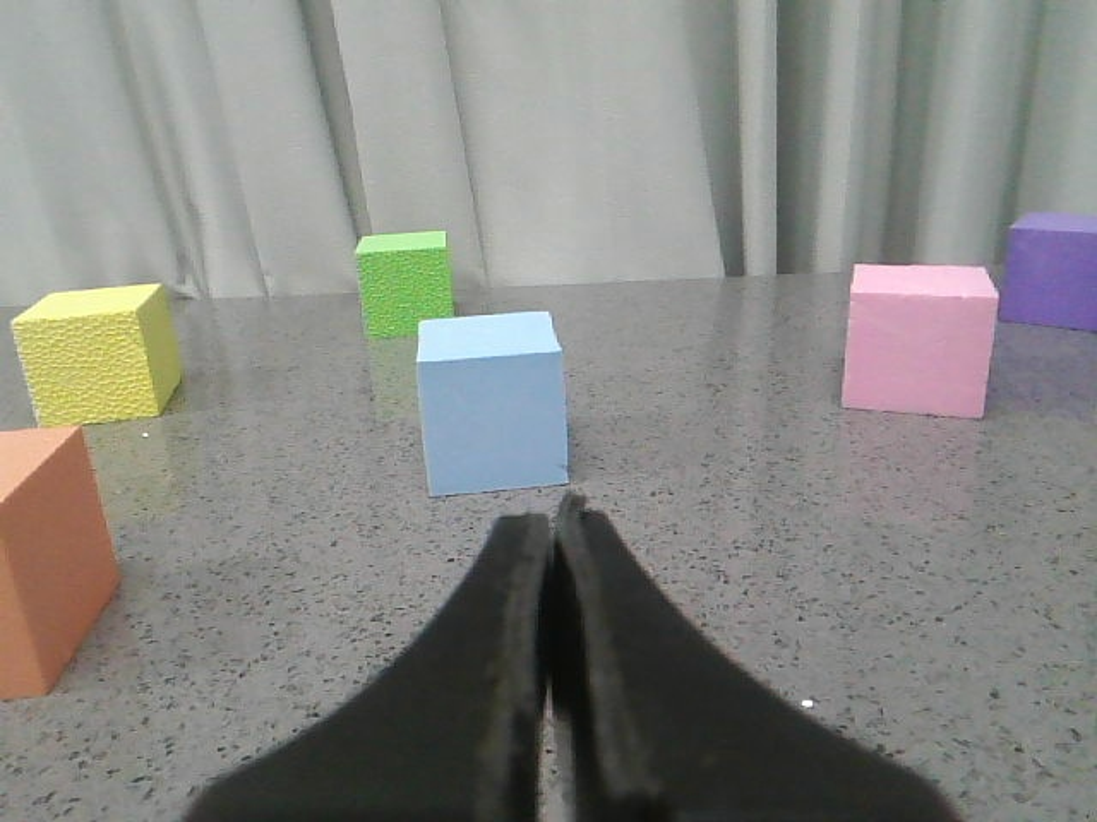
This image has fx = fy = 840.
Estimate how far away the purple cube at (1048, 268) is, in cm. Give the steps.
Real size ≈ 7.3 cm
Edges: (1048, 213), (1048, 324)
Size in the image = 324 - 213 = 111 px
Distance = focal length × real size / size in the image = 840 × 7.3 / 111 = 55.2 cm
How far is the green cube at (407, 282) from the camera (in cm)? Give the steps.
Real size ≈ 5.9 cm
Edges: (361, 288), (449, 278)
Size in the image = √((449 - 361)² + (288 - 278)²) = 89 px
Distance = focal length × real size / size in the image = 840 × 5.9 / 89 = 55.7 cm
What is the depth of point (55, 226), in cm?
69.4
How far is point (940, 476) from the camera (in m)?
0.35
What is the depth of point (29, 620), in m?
0.24
